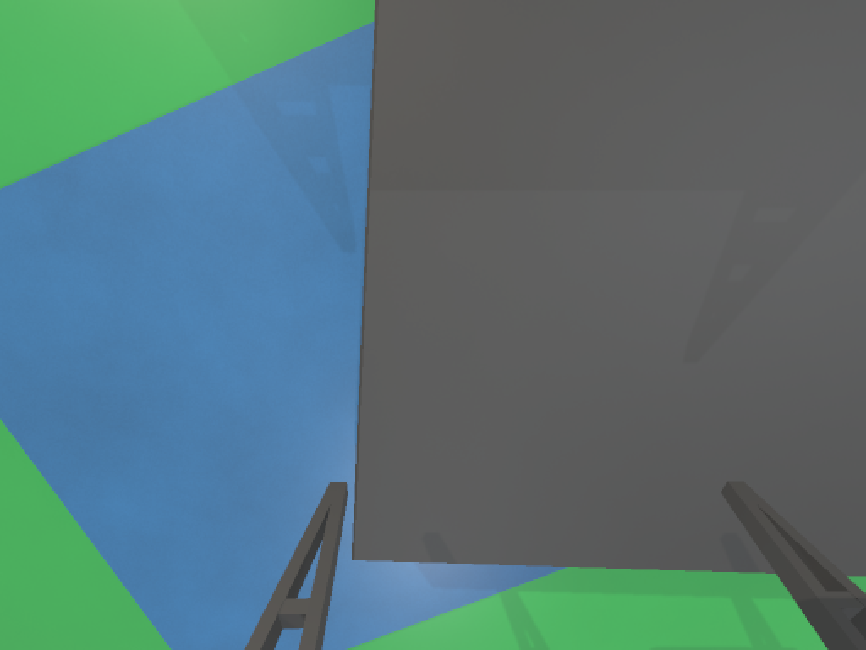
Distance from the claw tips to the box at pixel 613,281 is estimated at 6 centimeters.
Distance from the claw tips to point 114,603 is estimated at 18 centimeters.
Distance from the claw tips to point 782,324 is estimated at 8 centimeters.
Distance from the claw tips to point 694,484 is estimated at 6 centimeters.
